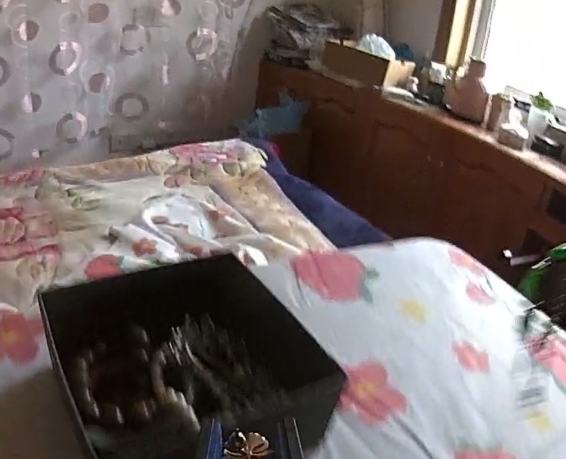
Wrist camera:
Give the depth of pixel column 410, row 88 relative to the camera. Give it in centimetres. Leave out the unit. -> 178.8
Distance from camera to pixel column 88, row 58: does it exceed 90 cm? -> yes
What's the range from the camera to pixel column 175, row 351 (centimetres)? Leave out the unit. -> 24.5
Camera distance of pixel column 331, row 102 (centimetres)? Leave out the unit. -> 188.0
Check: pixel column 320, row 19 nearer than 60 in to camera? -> no
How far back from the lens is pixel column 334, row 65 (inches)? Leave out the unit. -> 73.6
